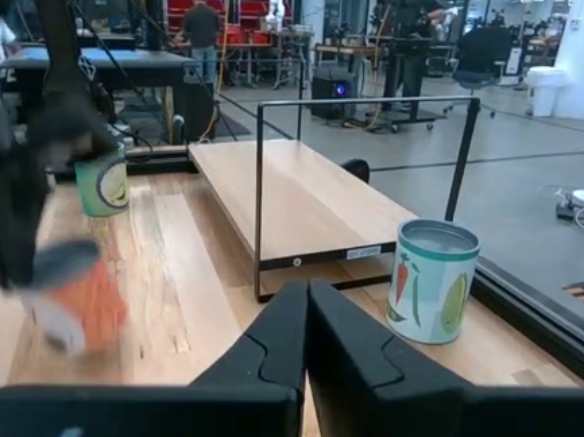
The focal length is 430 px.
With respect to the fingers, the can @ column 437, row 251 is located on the right.
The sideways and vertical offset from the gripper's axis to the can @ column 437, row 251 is 0.117 metres to the right and 0.077 metres down.
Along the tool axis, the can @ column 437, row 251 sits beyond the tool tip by 0.202 metres.
